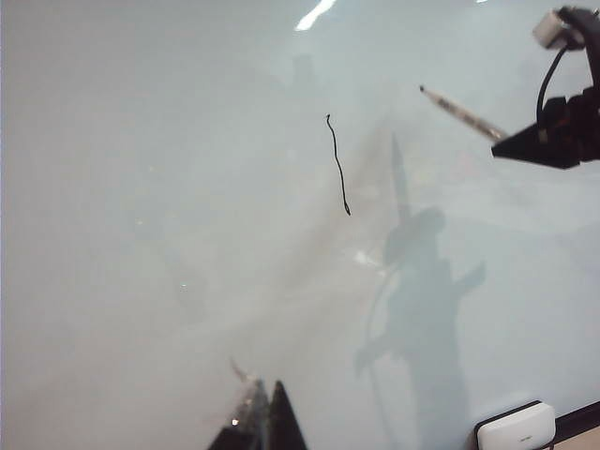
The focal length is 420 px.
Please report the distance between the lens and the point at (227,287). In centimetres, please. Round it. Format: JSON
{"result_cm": 52}

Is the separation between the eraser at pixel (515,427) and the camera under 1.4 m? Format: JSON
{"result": true}

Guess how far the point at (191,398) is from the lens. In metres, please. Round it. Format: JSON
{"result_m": 0.53}

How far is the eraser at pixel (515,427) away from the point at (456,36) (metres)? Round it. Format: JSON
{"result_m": 0.56}

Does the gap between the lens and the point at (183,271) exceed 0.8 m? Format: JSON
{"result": false}

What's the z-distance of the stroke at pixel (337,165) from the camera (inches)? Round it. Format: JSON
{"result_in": 21}

